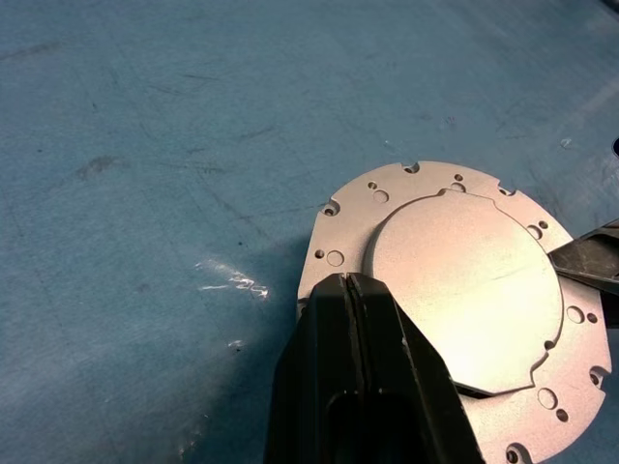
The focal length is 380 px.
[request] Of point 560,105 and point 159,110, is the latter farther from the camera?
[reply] No
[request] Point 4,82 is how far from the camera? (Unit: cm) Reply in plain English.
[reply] I'd say 13.4 centimetres.
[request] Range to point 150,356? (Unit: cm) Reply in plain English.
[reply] 10.8 centimetres, roughly.
